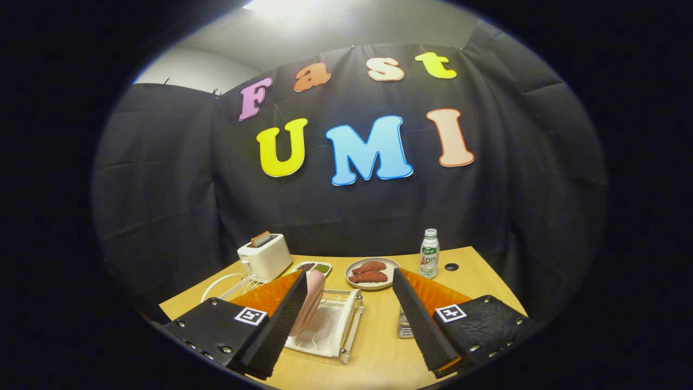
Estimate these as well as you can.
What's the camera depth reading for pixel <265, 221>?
34.0 inches.
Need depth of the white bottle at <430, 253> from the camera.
18.9 inches.
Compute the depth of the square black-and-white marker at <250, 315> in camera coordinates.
2.4 inches.
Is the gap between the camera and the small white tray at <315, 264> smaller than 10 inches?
No.
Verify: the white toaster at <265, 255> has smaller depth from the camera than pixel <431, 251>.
No.
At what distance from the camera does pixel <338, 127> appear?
28.1 inches.
